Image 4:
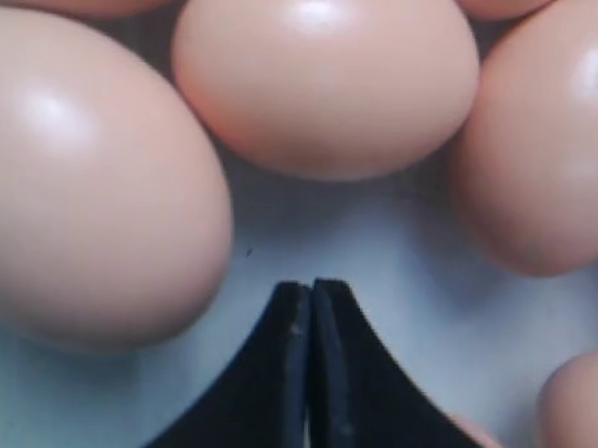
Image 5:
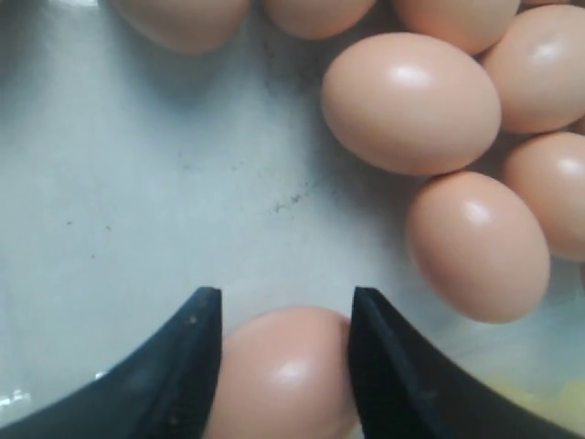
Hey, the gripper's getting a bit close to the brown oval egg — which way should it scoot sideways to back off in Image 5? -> left
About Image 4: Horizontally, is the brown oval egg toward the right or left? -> left
